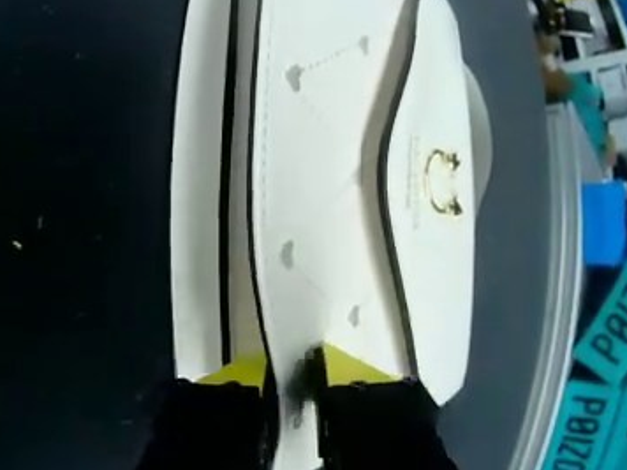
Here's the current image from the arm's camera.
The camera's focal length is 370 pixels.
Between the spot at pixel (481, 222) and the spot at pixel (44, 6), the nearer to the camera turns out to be the spot at pixel (44, 6).
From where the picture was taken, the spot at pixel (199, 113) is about 5.0 inches away.
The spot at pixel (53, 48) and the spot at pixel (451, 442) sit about 14.3 inches from each other.
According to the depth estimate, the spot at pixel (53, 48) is 3.6 inches from the camera.
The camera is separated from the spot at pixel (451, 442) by 10.6 inches.
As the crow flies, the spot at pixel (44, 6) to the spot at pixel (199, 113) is 2.9 inches.
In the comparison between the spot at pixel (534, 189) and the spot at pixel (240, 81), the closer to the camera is the spot at pixel (240, 81).
